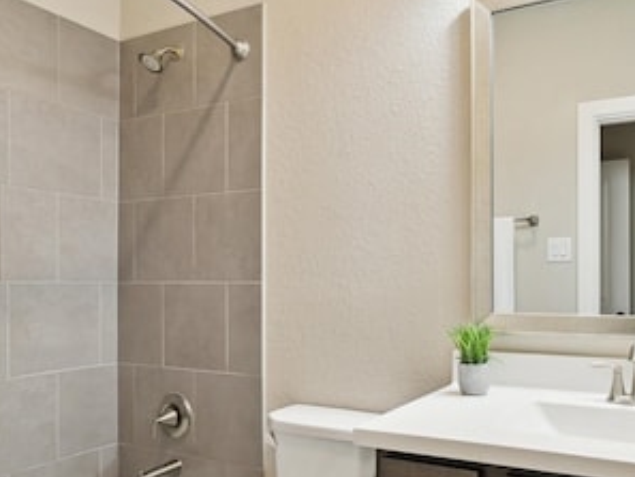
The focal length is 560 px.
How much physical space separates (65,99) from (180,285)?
757 mm

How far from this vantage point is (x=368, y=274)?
1.68 m

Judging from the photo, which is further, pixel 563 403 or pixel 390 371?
pixel 390 371

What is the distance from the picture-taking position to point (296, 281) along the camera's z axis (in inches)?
72.3

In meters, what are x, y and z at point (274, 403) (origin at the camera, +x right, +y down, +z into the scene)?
(-0.13, 0.55, 1.85)

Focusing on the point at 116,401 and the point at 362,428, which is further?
the point at 116,401

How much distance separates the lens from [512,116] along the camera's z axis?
1457 millimetres

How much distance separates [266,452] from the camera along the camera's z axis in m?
1.86

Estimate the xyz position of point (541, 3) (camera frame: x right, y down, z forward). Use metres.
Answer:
(0.59, -0.60, 1.43)

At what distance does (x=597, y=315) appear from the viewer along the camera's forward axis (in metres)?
1.28

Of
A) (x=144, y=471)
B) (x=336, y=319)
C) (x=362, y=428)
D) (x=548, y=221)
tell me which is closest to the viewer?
(x=362, y=428)

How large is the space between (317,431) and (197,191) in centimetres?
98

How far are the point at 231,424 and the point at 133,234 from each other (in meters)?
0.83

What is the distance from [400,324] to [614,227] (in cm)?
65

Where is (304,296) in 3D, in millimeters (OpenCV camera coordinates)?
(-26, 192, 1814)

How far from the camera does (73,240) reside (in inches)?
86.3

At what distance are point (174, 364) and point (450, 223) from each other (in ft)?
3.82

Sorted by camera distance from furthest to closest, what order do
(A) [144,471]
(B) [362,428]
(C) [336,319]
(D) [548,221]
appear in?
(A) [144,471] > (C) [336,319] > (D) [548,221] > (B) [362,428]

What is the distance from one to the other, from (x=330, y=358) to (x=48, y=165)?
1187 millimetres

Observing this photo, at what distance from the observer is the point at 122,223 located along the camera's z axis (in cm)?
232

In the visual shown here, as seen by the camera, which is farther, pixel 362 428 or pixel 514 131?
pixel 514 131

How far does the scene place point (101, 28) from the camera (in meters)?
2.37

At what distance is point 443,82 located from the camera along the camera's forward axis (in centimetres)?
159
